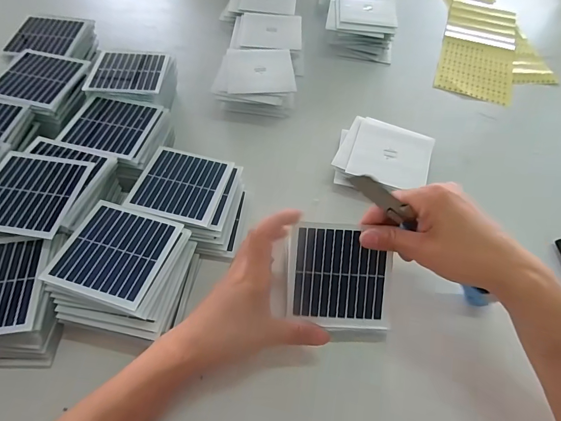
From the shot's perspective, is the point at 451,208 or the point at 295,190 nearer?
the point at 451,208

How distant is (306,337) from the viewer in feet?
0.948

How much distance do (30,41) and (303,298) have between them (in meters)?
0.497

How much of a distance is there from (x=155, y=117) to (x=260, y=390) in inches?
12.50

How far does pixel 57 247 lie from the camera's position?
1.050 feet

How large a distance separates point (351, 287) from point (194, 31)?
1.726 feet

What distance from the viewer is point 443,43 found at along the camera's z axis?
61.5cm

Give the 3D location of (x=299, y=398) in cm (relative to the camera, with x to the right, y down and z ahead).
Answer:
(1.7, 16.6, 31.1)

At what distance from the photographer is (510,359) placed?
312mm

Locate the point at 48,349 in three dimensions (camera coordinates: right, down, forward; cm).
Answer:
(-19.7, 11.9, 30.0)

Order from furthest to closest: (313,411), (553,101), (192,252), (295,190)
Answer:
(553,101), (295,190), (192,252), (313,411)

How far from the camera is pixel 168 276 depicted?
1.039 feet

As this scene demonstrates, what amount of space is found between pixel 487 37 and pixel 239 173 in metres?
0.540

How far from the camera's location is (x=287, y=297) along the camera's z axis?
0.313 m

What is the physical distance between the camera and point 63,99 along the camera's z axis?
0.424 m

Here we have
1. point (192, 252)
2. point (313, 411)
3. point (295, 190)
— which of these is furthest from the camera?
point (295, 190)

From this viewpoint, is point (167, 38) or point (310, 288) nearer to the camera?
point (310, 288)

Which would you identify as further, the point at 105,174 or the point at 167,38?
the point at 167,38

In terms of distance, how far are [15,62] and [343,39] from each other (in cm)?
45.3

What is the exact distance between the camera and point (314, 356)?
32.7 centimetres

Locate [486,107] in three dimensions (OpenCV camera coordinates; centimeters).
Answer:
(30.8, -15.4, 52.7)

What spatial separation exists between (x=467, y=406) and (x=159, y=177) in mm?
363

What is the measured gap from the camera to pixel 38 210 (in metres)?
0.383
